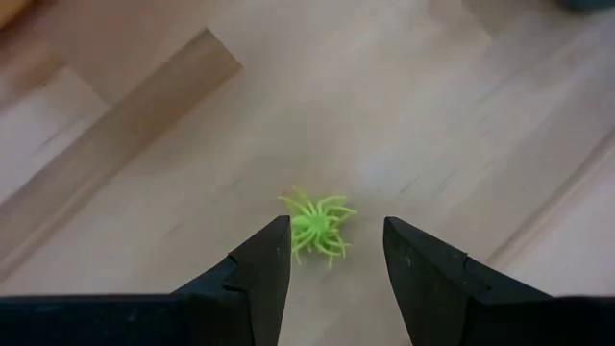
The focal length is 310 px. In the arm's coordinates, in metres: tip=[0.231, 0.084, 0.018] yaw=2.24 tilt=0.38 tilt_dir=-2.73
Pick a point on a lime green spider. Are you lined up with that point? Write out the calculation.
Lime green spider: pixel (317, 217)
Spot straight below the gripper: (327, 220)
Offset right in the image ≈ -0.005 m
Offset up in the image ≈ 0.002 m
Image right, in the arm's axes = (cos(yaw), sin(yaw)) = (cos(2.24), sin(2.24)) = (-0.620, 0.784)
Image up, in the arm's axes = (-sin(yaw), cos(yaw)) = (-0.784, -0.620)
Move = offset right × image right + offset up × image up = -0.005 × (-0.620, 0.784) + 0.002 × (-0.784, -0.620) = (0.002, -0.005) m
Target = tip + move = (0.231, 0.084) + (0.002, -0.005) = (0.233, 0.079) m
Length of the move = √(0.002² + (-0.005)²) = 0.005 m
Lined up (within 0.02 m)? 0.005 < 0.02, so yes
